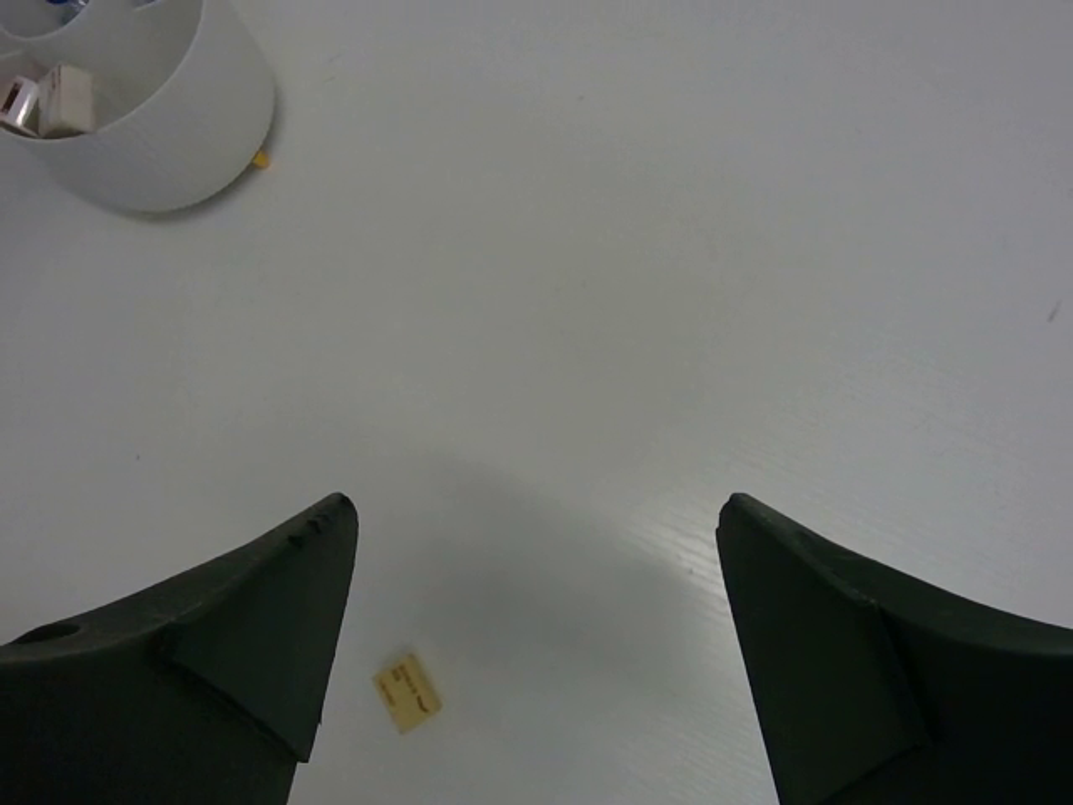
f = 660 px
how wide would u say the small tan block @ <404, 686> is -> approximately 2.4 centimeters
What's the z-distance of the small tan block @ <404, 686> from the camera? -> approximately 32.9 centimeters
